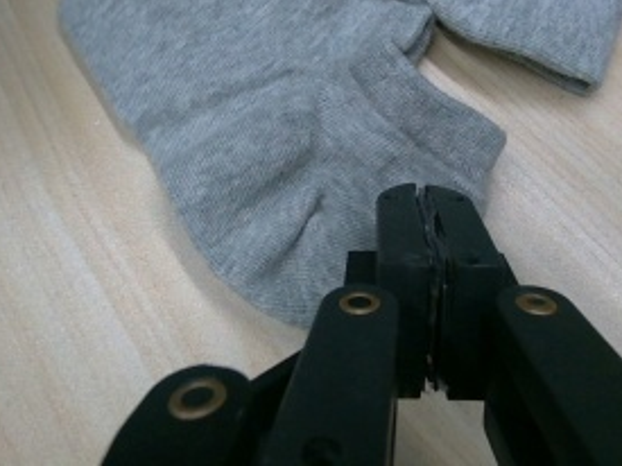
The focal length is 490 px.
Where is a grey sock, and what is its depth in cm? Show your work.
Position in the image: (245, 50)
Endpoints: (149, 153), (393, 1)
Apparent size = √((393 - 149)² + (153 - 1)²) = 287 px
Physical size ≈ 7.8 cm
Distance = focal length × physical size / apparent size = 490 × 7.8 / 287 = 13.3 cm
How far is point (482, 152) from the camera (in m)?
0.107
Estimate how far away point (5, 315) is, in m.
0.114
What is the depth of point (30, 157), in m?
0.128
